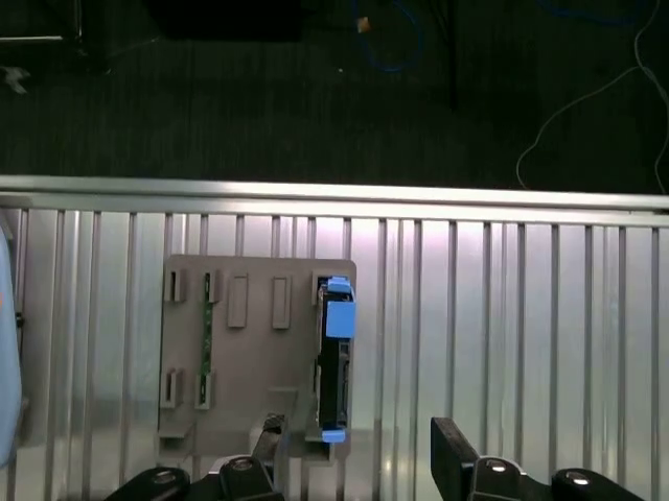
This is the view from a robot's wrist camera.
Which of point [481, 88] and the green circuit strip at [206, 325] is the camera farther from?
point [481, 88]
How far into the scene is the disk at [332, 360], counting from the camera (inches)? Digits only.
12.0
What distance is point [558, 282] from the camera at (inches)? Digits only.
18.5
